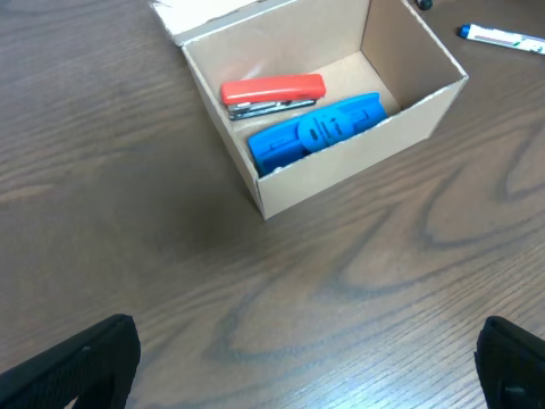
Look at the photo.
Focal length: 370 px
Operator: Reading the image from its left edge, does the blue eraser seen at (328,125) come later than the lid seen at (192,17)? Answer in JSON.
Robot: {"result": "yes"}
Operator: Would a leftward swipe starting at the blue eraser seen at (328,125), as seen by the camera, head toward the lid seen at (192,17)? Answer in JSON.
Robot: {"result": "yes"}
